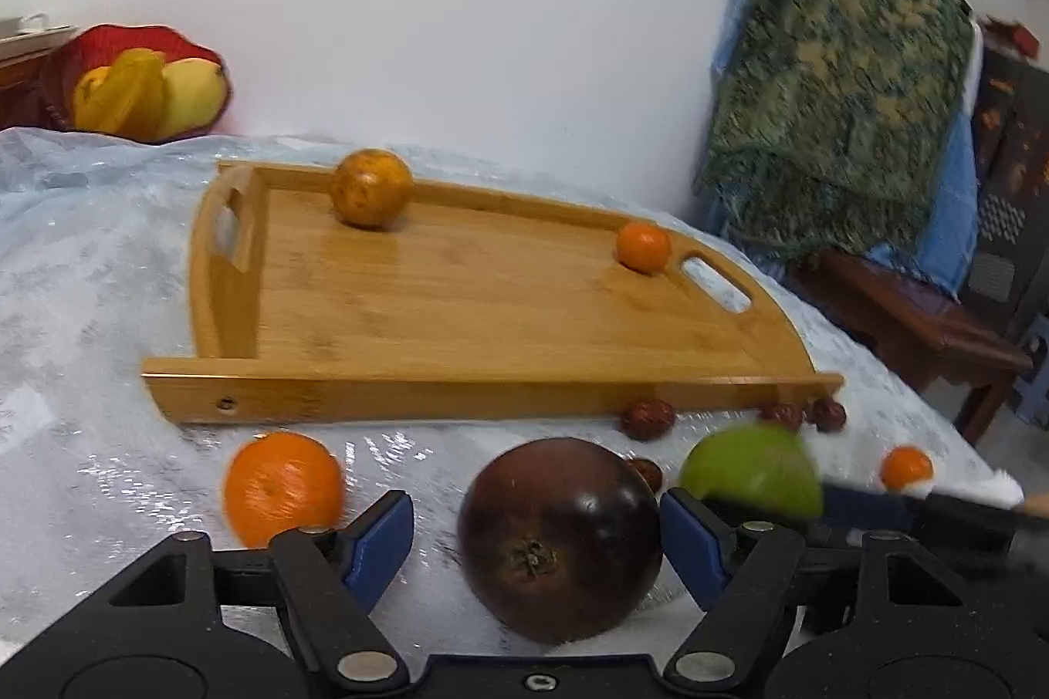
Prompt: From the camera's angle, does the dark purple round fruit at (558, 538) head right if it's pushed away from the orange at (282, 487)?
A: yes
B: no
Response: A: yes

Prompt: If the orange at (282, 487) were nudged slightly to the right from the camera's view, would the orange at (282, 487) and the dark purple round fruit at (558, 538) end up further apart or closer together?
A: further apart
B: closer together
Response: B: closer together

